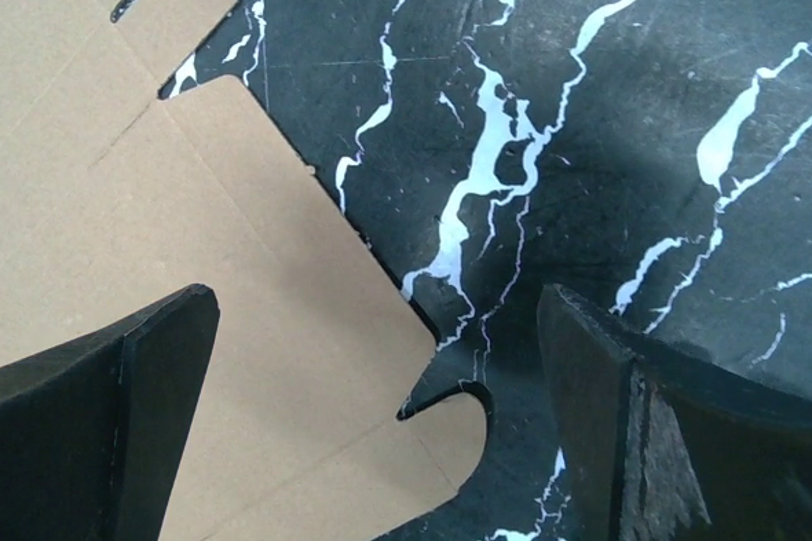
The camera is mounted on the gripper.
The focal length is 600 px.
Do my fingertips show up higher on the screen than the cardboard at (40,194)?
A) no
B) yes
A
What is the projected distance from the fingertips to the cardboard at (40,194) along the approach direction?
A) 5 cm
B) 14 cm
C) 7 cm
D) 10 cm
C
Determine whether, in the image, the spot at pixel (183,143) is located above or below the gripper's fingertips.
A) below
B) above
B
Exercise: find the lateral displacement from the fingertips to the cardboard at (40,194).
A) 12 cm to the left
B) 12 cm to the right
A
